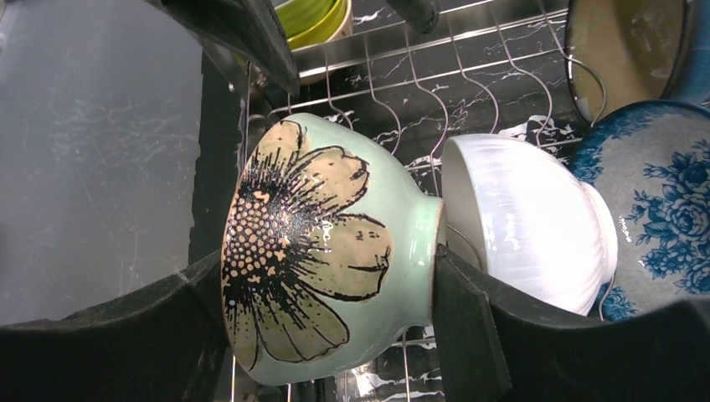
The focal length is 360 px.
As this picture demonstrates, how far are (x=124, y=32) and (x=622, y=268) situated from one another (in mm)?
655

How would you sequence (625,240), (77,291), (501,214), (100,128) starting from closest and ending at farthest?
(501,214) → (625,240) → (77,291) → (100,128)

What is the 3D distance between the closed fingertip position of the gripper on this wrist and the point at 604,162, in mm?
181

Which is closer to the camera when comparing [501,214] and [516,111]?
[501,214]

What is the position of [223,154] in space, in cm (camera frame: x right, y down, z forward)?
(-14.0, -5.3, 38.4)

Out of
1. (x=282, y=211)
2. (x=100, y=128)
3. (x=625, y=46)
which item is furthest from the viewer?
(x=100, y=128)

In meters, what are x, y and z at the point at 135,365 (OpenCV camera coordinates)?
(-0.042, 0.031, 0.069)

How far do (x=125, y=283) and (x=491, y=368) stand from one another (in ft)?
1.232

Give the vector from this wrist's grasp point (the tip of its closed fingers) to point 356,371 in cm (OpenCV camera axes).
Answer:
(0.8, 10.7, 12.1)

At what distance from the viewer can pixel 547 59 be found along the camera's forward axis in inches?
13.29

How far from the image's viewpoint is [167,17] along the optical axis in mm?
512

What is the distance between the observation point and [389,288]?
0.120 meters

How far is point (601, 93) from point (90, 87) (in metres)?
0.597

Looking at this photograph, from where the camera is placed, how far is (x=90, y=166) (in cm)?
43.0

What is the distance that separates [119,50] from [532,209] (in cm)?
58.8

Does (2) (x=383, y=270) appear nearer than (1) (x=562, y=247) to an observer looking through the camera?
Yes

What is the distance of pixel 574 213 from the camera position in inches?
5.98

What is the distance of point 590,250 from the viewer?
150 mm

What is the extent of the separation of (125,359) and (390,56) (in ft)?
1.231

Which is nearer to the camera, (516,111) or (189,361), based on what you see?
(189,361)

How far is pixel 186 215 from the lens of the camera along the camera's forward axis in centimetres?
36.5

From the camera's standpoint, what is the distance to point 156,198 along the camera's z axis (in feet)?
1.259

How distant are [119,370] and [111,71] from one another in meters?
0.563

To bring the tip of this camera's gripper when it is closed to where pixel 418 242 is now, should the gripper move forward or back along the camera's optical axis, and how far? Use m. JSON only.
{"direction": "back", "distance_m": 0.023}

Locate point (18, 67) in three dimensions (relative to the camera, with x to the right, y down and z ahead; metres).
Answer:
(-0.525, -0.214, 0.561)

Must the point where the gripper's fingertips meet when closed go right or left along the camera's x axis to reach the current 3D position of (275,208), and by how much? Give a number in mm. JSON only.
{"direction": "left", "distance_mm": 18}

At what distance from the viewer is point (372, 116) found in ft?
1.178
